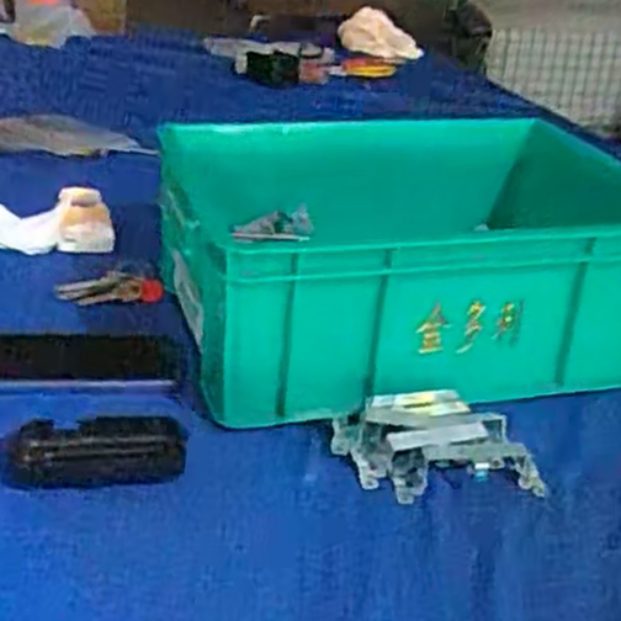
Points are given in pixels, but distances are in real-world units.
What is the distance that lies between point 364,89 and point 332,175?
0.87 meters

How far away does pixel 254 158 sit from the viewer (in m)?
0.90

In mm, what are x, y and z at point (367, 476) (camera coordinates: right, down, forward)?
(39, 112, 630)

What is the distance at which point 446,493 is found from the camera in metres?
0.62

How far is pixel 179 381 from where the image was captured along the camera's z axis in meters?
0.69

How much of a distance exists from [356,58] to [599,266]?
1216mm

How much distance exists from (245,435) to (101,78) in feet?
4.40

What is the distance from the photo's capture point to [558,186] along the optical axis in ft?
3.10

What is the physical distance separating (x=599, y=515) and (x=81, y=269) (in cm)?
51.9

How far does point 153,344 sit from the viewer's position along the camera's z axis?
741 millimetres

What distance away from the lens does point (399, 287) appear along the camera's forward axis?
650mm

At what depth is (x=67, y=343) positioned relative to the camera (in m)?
0.75

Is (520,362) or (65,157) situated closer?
(520,362)

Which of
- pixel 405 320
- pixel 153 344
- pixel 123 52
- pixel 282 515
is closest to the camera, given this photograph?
pixel 282 515

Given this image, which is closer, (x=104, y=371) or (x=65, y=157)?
(x=104, y=371)

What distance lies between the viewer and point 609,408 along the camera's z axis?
727 mm

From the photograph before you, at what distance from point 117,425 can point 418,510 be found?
0.21 m

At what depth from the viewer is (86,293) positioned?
841mm

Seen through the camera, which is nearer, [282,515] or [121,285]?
[282,515]

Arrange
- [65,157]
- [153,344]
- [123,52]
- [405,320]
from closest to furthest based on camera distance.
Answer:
[405,320], [153,344], [65,157], [123,52]

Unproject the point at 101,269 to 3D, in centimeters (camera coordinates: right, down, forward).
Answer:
(-20.1, -4.0, 87.9)

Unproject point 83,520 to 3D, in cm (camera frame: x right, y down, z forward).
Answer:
(-14.7, 13.6, 59.8)

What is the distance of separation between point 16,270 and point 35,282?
0.04 meters
